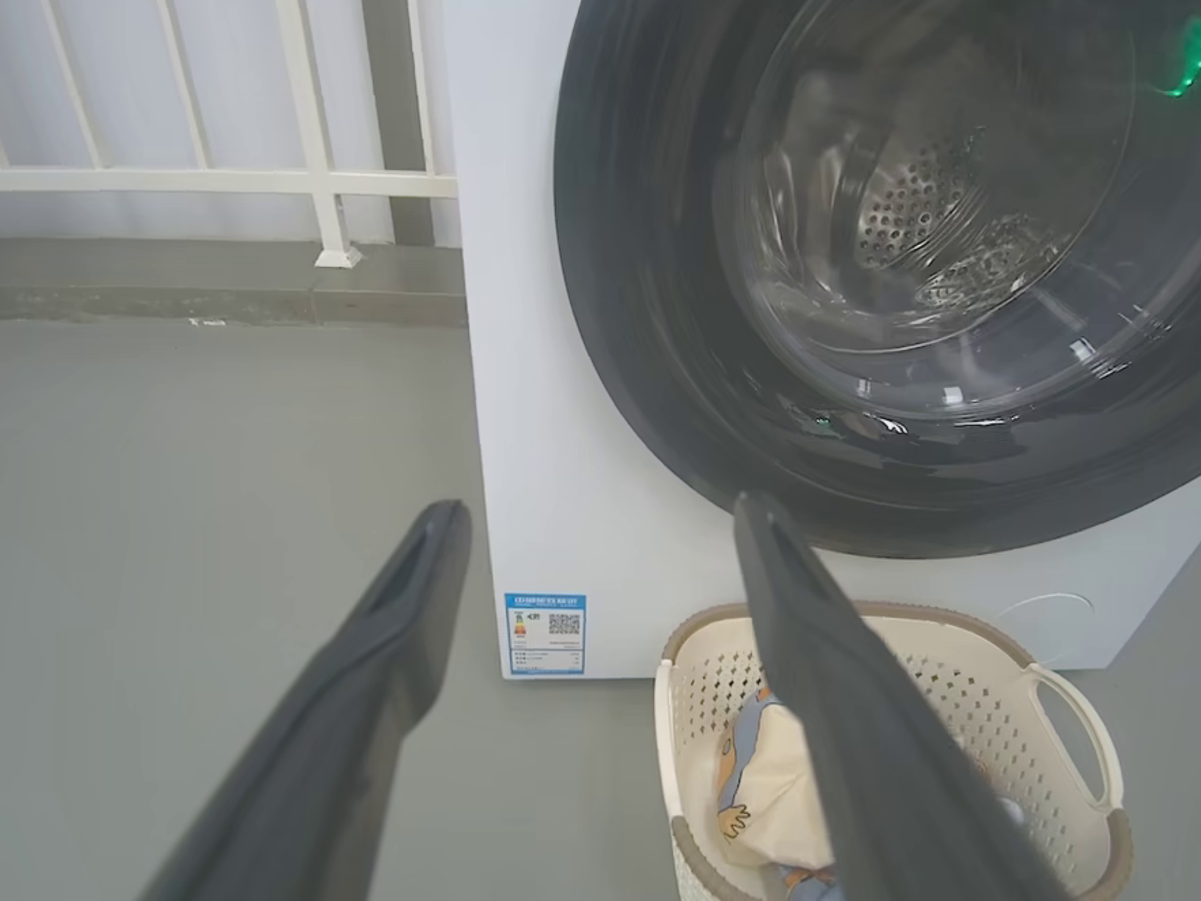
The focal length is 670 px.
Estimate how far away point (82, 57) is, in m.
0.863
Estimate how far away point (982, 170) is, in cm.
41.8
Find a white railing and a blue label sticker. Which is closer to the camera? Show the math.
White railing: pixel (219, 177), depth ~ 96.2 cm
Blue label sticker: pixel (546, 617), depth ~ 52.3 cm
Compare the depths: 52.3 < 96.2
Answer: blue label sticker
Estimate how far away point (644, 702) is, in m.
0.575
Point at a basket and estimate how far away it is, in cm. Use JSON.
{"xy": [981, 678], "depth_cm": 51.4}
